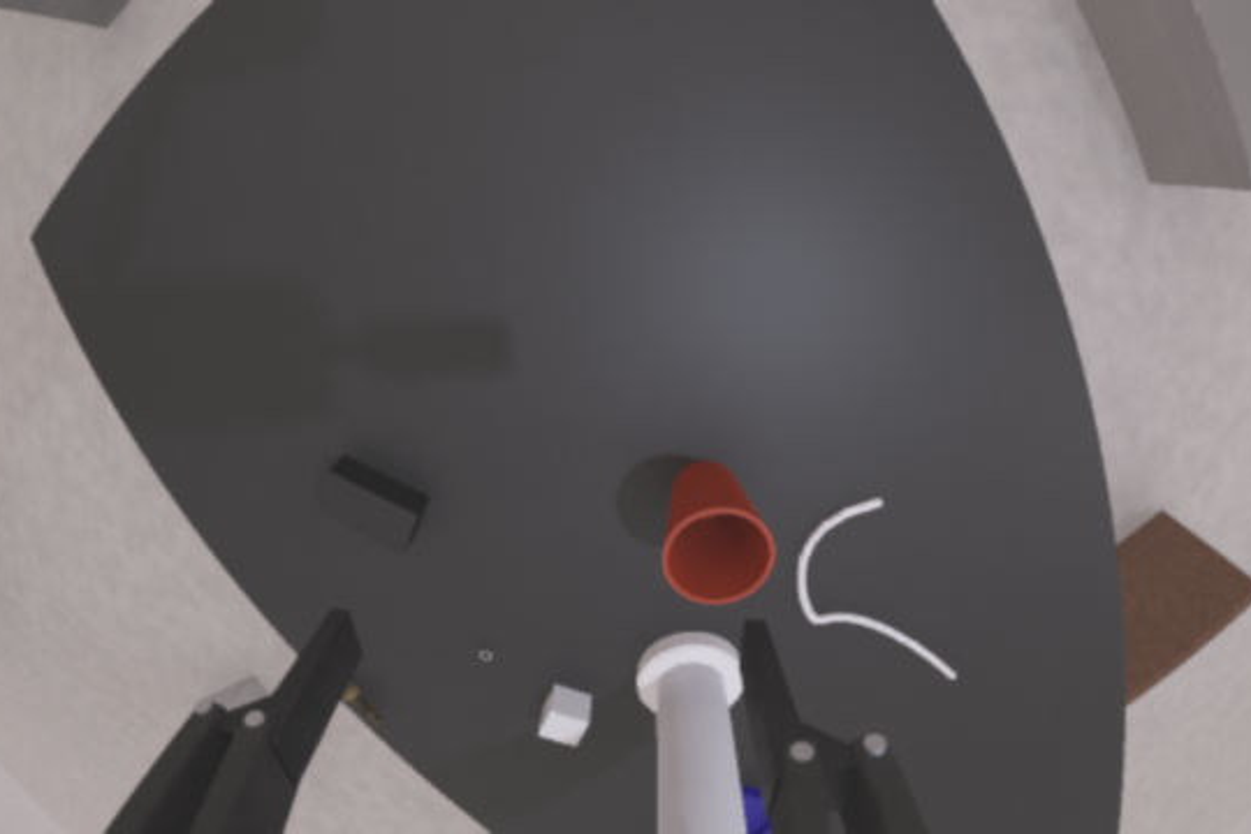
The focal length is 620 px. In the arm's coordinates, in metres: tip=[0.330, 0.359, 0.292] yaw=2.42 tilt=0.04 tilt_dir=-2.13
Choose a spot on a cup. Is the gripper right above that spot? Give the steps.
Cup: at (714, 543)
Where the gripper would land: (603, 368)
Error right in the image ≈ 0.074 m
Error up in the image ≈ -0.116 m
Image right, in the arm's axes = (cos(yaw), sin(yaw)) = (cos(2.42), sin(2.42)) = (-0.751, 0.661)
Image up, in the arm's axes = (-sin(yaw), cos(yaw)) = (-0.661, -0.751)
Move = error right · image right + error up · image up = 0.074 · (-0.751, 0.661) + (-0.116) · (-0.661, -0.751) = (0.021, 0.136) m
Target = tip + move = (0.330, 0.359) + (0.021, 0.136) = (0.351, 0.495) m
Distance to move = √(0.021² + 0.136²) = 0.138 m
Lined up (within 0.02 m)? 0.138 ≥ 0.02, so no
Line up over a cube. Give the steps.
Cube: at (566, 714)
Where the gripper would land: (603, 368)
Error right in the image ≈ -0.041 m
Error up in the image ≈ -0.289 m
Image right, in the arm's axes = (cos(yaw), sin(yaw)) = (cos(2.42), sin(2.42)) = (-0.751, 0.661)
Image up, in the arm's axes = (-sin(yaw), cos(yaw)) = (-0.661, -0.751)
Move = error right · image right + error up · image up = -0.041 · (-0.751, 0.661) + (-0.289) · (-0.661, -0.751) = (0.222, 0.190) m
Target = tip + move = (0.330, 0.359) + (0.222, 0.190) = (0.552, 0.549) m
Distance to move = √(0.222² + 0.190²) = 0.292 m
Lined up before the move (within 0.02 m)? 0.292 ≥ 0.02, so no
